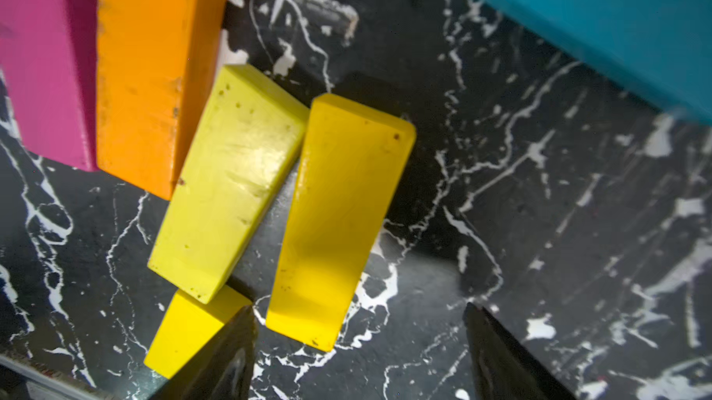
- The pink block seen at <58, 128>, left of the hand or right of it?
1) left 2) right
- 1
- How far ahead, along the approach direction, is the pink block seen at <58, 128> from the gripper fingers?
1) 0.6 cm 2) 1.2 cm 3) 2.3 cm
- 3
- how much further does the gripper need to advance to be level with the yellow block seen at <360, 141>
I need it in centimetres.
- 0.7 cm
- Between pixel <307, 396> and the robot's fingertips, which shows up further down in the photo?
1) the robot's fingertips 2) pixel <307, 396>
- 2
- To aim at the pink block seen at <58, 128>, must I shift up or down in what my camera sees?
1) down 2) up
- 2
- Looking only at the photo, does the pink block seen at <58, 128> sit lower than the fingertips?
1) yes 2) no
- 2
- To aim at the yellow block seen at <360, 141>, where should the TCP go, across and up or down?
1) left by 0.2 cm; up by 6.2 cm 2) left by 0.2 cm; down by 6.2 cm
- 1
